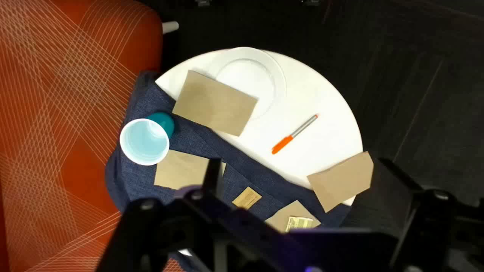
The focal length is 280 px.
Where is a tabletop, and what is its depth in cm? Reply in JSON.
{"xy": [321, 92], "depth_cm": 62.1}
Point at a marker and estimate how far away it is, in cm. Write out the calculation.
Pixel: (293, 135)
Edge pixels: (272, 152), (317, 115)
Size in pixels = √((317 - 272)² + (152 - 115)²) = 58 px
Real size ≈ 13.6 cm
Depth = focal length · real size / size in pixels = 280 · 13.6 / 58 = 65.7 cm
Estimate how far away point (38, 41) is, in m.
0.848
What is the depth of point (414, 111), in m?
1.356
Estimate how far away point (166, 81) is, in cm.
61.7
